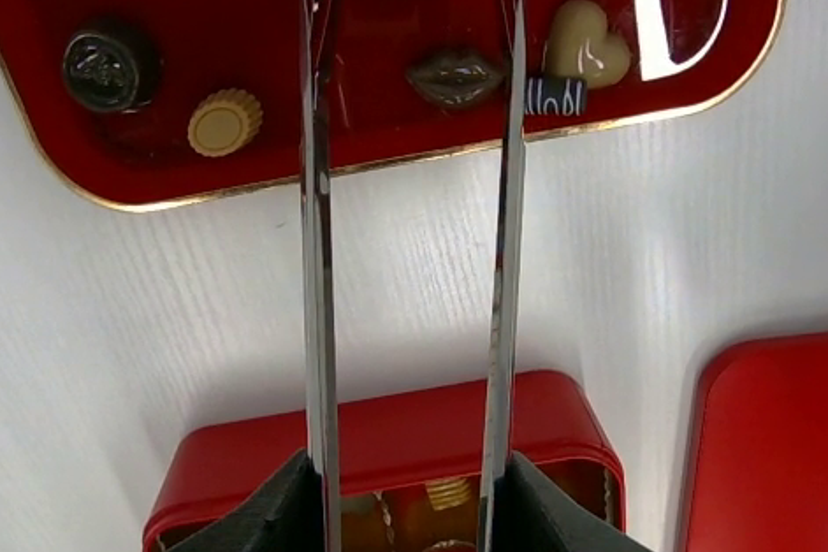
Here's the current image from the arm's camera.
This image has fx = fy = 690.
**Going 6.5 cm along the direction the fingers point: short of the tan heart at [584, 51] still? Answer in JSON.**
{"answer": true}

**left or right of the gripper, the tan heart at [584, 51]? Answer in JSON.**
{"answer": "right"}

